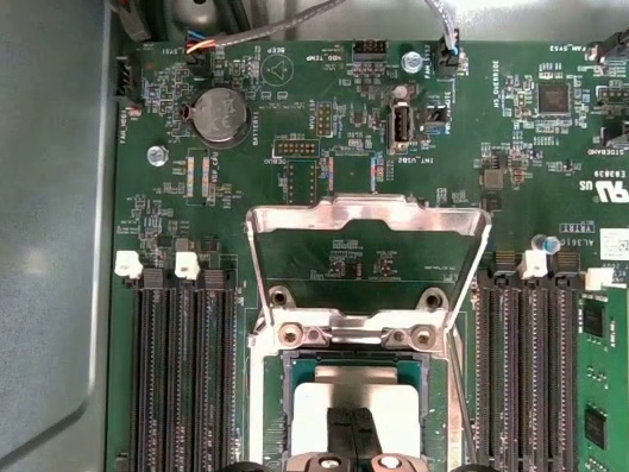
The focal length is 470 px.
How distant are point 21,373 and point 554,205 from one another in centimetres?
18.0

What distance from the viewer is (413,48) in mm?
174

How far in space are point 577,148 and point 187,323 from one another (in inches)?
6.12

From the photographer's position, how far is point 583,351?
0.159 m

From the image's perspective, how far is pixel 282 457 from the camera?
0.168 meters

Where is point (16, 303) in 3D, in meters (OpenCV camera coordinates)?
(-0.081, 0.018, 0.127)

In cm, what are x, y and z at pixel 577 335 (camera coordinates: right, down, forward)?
(9.1, 3.5, 16.3)

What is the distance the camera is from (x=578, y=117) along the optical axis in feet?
0.561

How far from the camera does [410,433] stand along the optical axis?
6.31 inches

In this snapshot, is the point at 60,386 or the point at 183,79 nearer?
the point at 60,386

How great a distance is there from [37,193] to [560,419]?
18.5 centimetres

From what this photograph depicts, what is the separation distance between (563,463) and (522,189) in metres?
0.097

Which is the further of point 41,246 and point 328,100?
point 328,100

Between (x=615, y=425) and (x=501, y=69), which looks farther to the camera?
(x=501, y=69)

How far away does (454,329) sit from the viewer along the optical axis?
0.168m

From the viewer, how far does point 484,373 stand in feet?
0.547

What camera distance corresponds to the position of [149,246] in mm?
175

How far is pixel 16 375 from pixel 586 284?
0.569ft

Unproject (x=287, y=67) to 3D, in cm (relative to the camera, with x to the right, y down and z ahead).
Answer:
(-1.0, -6.3, 17.6)

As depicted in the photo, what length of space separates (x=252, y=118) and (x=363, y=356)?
95 mm

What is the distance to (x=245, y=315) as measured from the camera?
171 mm
